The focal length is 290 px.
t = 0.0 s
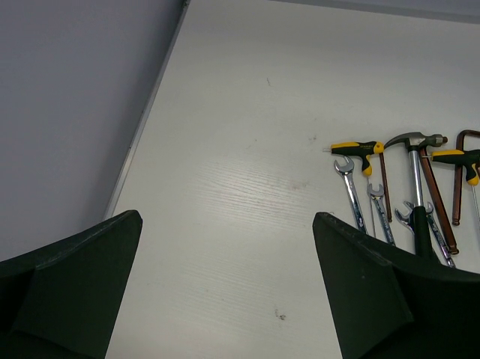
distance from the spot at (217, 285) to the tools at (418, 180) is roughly 333 mm
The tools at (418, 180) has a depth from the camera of 431 mm.
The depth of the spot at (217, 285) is 415 mm.
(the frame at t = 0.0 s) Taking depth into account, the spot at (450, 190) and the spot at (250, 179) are 297 mm apart.
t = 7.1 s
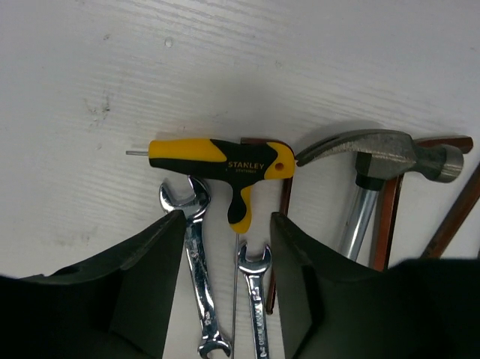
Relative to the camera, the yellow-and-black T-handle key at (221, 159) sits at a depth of 151 mm.
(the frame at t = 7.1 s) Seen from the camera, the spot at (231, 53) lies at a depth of 146 mm.
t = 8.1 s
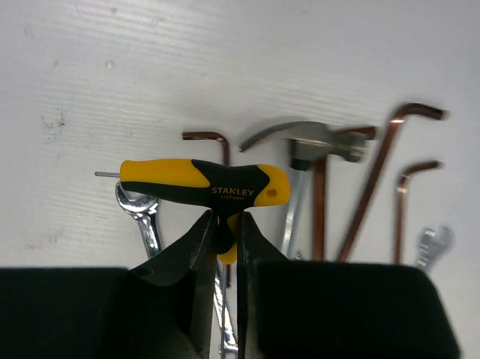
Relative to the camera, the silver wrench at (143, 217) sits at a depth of 205 mm.
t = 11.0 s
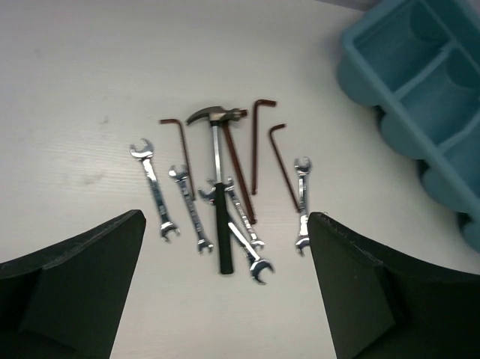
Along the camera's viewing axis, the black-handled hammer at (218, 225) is 412 mm out.
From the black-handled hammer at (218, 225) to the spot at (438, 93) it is 518 mm.
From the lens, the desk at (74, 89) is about 408 mm away.
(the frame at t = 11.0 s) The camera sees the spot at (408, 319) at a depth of 65 mm.
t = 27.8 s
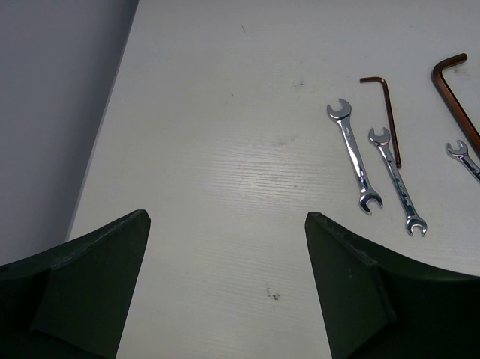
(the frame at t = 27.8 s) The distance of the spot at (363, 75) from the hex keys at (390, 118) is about 71 mm.
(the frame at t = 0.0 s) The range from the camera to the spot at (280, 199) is 446 mm.
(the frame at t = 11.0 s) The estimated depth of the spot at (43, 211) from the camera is 370 mm.
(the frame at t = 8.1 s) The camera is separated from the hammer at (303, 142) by 184 mm.
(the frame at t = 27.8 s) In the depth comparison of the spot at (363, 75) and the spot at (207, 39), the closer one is the spot at (363, 75).
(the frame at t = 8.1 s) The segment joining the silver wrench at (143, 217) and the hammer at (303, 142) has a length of 120 mm.
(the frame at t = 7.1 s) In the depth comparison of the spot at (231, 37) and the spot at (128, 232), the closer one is the spot at (231, 37).
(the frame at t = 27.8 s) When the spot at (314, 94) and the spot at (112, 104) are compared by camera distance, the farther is the spot at (112, 104).
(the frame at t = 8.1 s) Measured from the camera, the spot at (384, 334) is 29 mm away.
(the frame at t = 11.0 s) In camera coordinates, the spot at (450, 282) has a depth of 54 mm.
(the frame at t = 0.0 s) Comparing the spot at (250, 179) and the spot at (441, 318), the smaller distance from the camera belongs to the spot at (441, 318).
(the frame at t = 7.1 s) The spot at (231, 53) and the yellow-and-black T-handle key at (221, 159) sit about 54 mm from each other.
